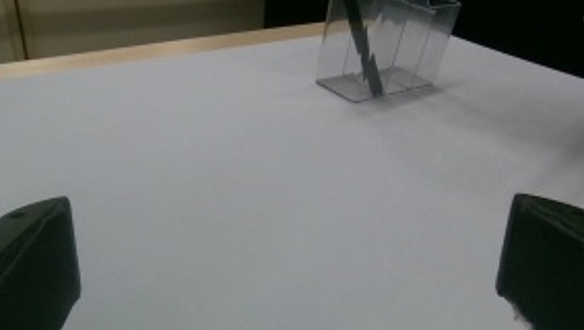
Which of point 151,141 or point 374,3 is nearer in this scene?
point 151,141

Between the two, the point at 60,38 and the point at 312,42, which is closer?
the point at 312,42

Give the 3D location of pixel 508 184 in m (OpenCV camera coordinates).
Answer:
(0.158, 0.015, 0.347)

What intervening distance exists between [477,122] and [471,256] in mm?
201

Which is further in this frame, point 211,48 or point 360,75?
point 211,48

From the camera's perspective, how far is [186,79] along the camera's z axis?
42.5 centimetres

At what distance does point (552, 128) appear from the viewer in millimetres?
447

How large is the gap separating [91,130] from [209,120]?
0.301 feet

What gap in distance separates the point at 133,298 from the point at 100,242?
44 mm

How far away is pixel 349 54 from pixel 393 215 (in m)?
0.187

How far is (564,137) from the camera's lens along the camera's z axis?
17.17 inches

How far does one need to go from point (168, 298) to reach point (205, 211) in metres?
0.069

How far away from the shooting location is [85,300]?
196mm

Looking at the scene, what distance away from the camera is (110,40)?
152.5cm

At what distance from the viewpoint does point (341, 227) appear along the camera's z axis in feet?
0.895

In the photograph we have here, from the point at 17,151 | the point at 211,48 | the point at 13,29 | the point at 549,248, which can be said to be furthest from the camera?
the point at 13,29

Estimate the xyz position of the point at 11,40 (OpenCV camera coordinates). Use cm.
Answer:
(-86.2, -38.5, 130.2)

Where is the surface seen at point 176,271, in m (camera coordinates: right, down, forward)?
(-0.059, 0.054, 0.221)

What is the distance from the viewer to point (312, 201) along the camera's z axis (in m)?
0.291

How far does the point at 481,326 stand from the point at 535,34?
35.57 inches

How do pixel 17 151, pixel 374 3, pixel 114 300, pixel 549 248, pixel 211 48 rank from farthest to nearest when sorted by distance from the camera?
pixel 211 48 → pixel 374 3 → pixel 17 151 → pixel 114 300 → pixel 549 248

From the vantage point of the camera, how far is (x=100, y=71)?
41.5cm

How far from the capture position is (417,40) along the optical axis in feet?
1.459
